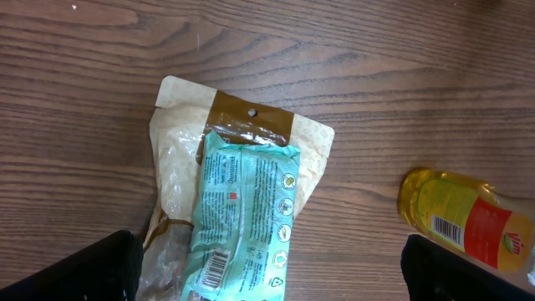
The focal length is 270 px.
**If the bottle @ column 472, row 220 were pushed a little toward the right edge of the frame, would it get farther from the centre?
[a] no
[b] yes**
b

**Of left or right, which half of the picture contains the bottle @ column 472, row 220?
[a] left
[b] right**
b

